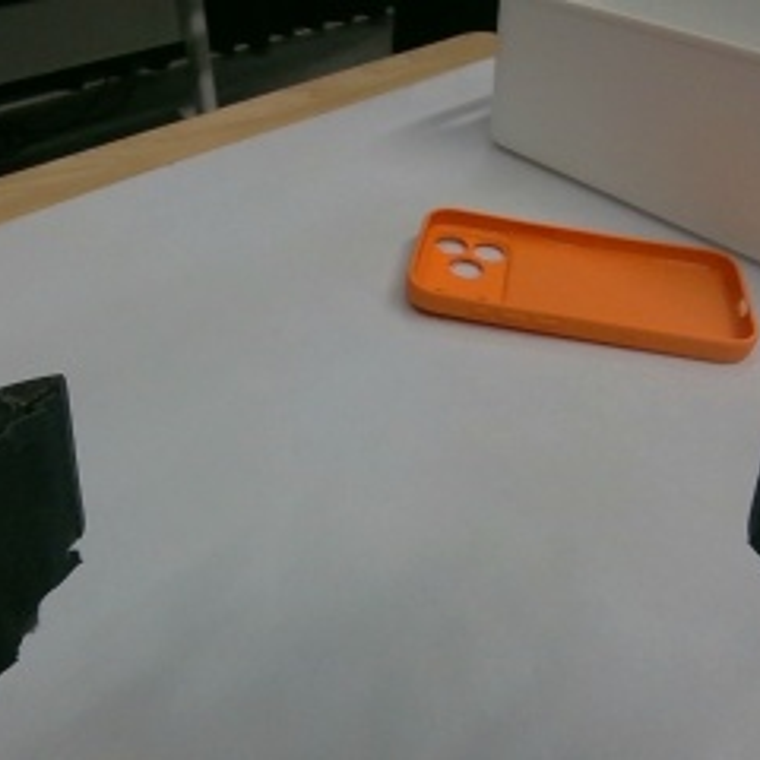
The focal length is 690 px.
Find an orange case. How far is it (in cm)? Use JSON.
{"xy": [571, 283], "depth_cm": 32.8}
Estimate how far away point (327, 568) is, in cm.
22.1
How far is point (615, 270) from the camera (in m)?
0.336
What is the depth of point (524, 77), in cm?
39.1
